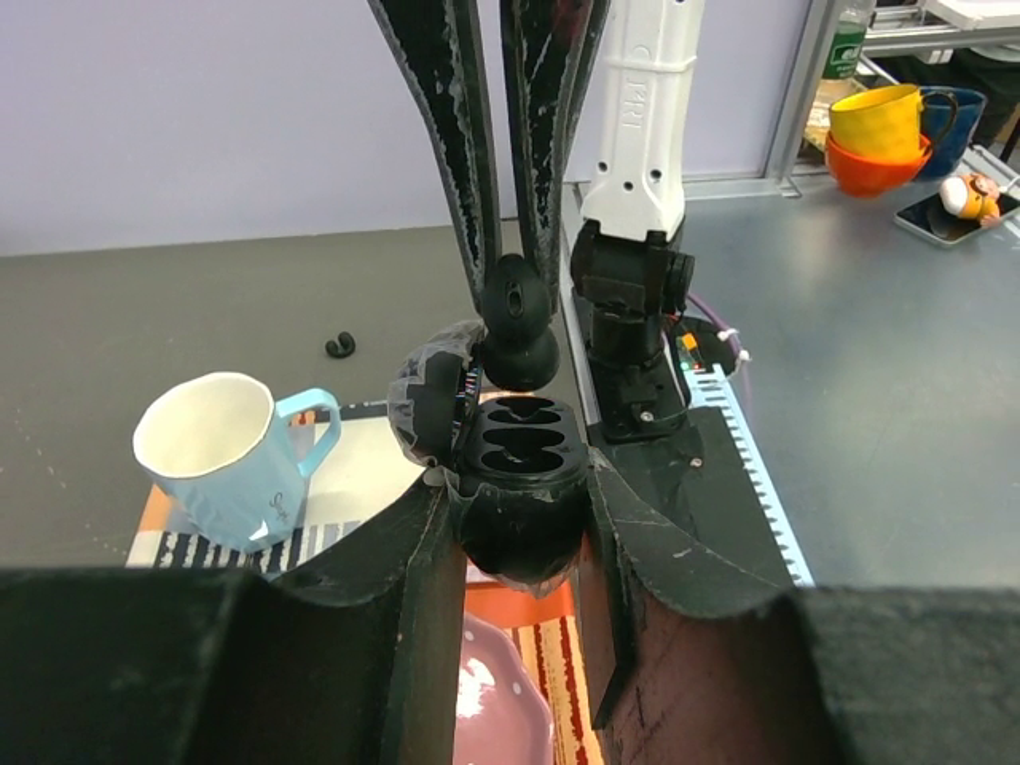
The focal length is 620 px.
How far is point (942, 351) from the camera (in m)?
0.562
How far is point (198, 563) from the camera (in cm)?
43.2
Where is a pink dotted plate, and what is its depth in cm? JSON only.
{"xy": [504, 717], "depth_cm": 35.0}
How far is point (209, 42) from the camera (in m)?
0.630
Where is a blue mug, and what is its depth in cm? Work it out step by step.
Location: (214, 447)
Endpoints: (148, 409), (308, 484)
Size in the image = √((308 − 148)² + (484 − 409)²) = 177 px
True size ≈ 11.4 cm
Depth = focal length × true size ÷ size in the image = 620 × 11.4 ÷ 177 = 39.9 cm
